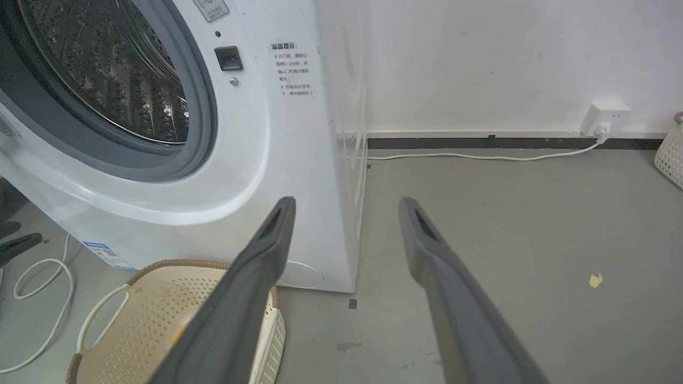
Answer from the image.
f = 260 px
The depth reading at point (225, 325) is 2.4 inches.
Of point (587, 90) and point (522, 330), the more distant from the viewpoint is point (587, 90).
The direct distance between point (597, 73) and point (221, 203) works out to 37.4 inches.
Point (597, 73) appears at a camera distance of 25.6 inches.
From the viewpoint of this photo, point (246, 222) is 15.8 inches away.
